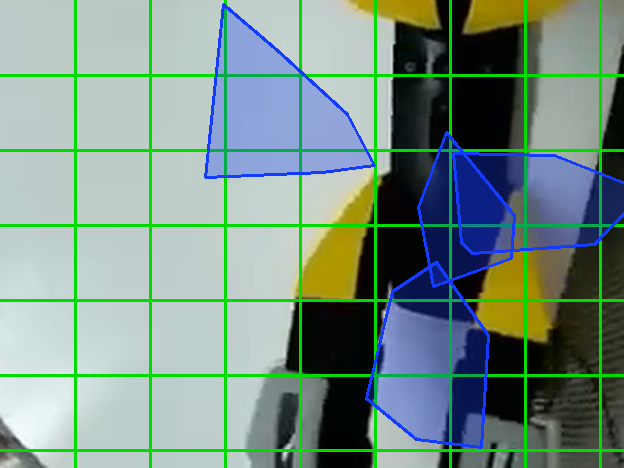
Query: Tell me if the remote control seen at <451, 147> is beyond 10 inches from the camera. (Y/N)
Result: N
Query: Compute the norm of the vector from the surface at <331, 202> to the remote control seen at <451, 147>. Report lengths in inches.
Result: Taking depth into account, the surface at <331, 202> and the remote control seen at <451, 147> are 2.3 inches apart.
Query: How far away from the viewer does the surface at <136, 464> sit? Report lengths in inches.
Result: The camera is separated from the surface at <136, 464> by 16.9 inches.
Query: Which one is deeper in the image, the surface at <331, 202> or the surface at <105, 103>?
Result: Between the surface at <105, 103> and the surface at <331, 202>, the greater distance from the camera belongs to the surface at <105, 103>.
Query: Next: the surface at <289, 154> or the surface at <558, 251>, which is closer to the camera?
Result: For the surface at <289, 154> versus the surface at <558, 251>, closer to the camera is the surface at <558, 251>.
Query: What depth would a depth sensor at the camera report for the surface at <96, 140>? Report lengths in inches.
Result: The z-distance from the camera to the surface at <96, 140> is 9.9 inches.
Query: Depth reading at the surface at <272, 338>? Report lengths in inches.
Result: Along the camera's viewing axis, the surface at <272, 338> is 9.0 inches out.
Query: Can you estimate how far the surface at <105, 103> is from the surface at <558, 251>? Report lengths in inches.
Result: The surface at <558, 251> and the surface at <105, 103> are 9.2 inches apart.
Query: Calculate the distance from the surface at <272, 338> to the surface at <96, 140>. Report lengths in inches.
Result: The distance of the surface at <272, 338> from the surface at <96, 140> is about 6.0 inches.
